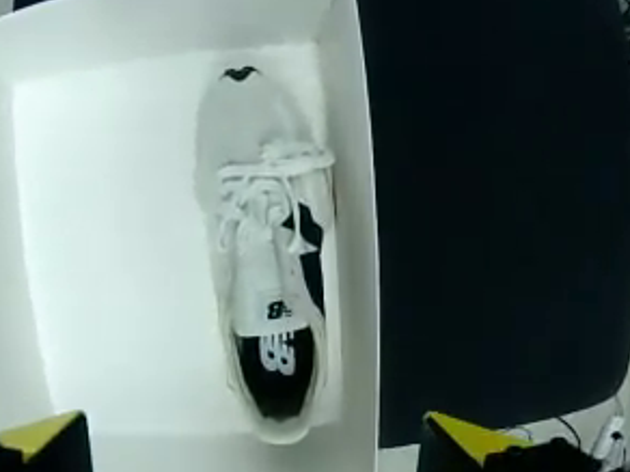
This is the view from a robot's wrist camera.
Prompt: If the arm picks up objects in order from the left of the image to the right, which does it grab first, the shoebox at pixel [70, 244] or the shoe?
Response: The shoebox

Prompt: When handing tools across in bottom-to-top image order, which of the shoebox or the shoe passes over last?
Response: The shoe

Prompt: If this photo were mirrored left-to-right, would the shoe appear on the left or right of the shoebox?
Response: Left

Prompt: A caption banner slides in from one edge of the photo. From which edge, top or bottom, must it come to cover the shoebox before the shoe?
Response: Bottom

